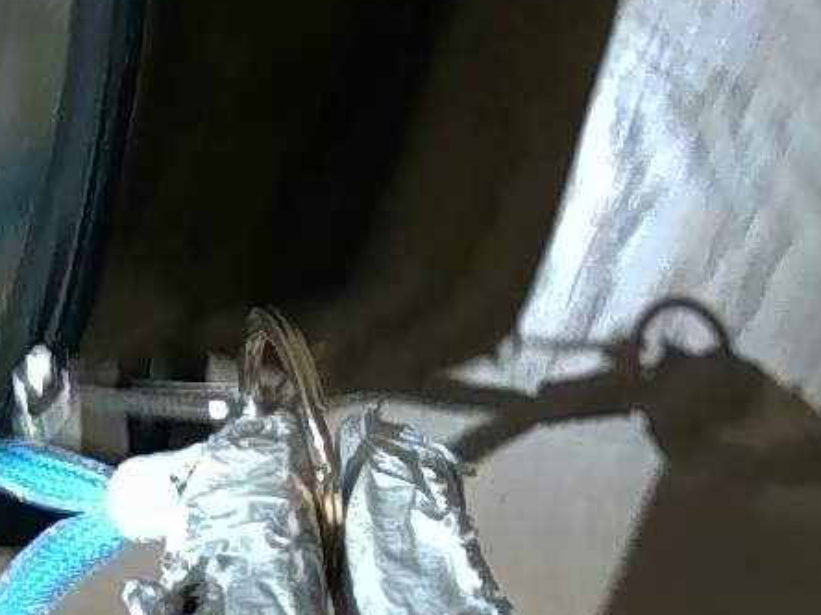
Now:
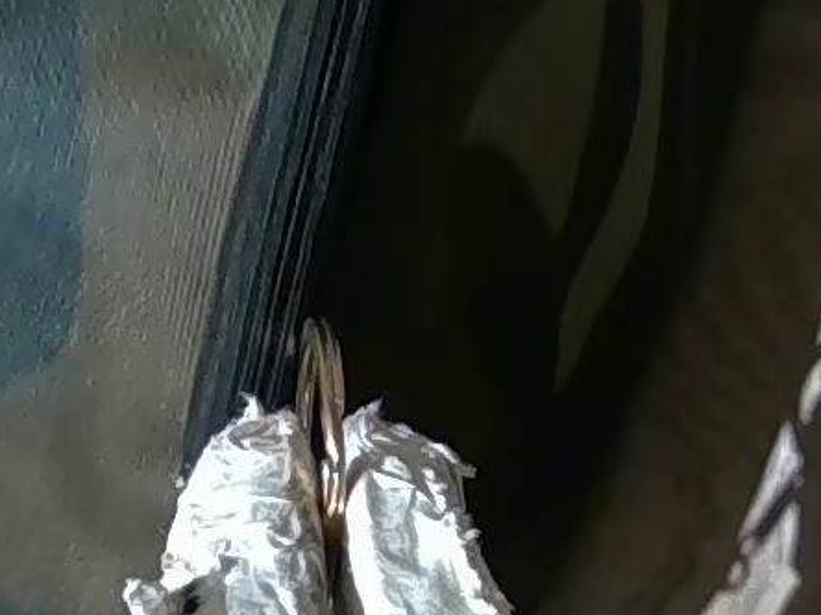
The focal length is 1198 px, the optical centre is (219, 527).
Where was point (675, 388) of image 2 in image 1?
[471, 34]
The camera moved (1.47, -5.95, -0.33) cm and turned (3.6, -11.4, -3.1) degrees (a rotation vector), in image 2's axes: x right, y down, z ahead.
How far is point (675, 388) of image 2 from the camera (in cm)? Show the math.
Match in image 1: (471, 34)
Lens distortion: small
Without the rotation = (471, 34) rotated by (-3.6, 11.4, 3.1) degrees = (751, 112)
Disparity in y = 112 - 388 = -276 px
Pixels from centre = 112 - 527 = -415 px
Depth = (focal length * move down - pixels from centre * move ahead) / disparity = (1198 * (-5.95) - (-415) * (-0.33)) / (-276) = (-7128.1 - 136.95) / (-276) = -7265.05 / (-276) = 26.3 cm
